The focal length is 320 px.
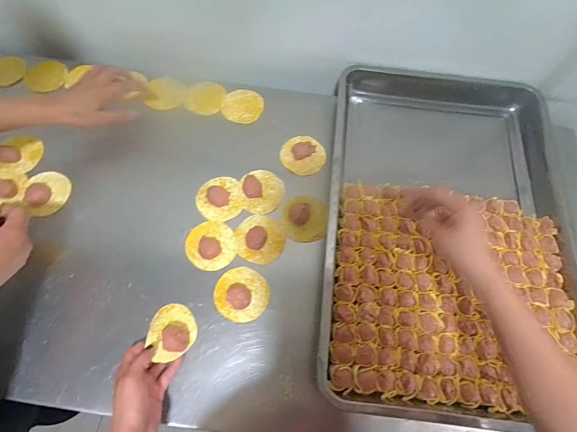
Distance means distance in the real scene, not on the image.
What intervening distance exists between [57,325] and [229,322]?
25.4 cm

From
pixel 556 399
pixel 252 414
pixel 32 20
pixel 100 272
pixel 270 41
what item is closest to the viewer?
pixel 556 399

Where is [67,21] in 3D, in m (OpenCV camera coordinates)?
(-0.465, -0.408, 0.673)

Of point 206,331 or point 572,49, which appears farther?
point 572,49

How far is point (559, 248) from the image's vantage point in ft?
1.658

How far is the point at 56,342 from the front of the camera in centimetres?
46.5

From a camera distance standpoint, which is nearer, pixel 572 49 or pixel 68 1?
pixel 572 49

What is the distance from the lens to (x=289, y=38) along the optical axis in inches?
33.82

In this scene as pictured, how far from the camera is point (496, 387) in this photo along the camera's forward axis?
43.2 cm

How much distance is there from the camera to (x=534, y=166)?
0.587 m

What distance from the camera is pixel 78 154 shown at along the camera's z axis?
644mm

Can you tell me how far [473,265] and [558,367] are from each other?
0.359 ft

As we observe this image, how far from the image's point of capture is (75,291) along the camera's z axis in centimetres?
49.5

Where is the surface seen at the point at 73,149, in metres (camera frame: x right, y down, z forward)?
(-0.425, -0.133, 0.633)

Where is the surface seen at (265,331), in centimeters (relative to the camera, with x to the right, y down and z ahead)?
(-3.5, 17.4, 48.1)

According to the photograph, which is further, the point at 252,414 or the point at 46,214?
the point at 46,214

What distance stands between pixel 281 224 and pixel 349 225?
0.374 feet

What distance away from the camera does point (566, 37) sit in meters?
0.571

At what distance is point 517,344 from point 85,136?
2.543 feet

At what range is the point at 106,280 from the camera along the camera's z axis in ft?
1.657

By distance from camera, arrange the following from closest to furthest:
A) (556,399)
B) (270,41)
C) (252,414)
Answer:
1. (556,399)
2. (252,414)
3. (270,41)

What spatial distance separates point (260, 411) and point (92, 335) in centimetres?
27.0

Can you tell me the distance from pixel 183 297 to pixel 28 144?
0.405 meters
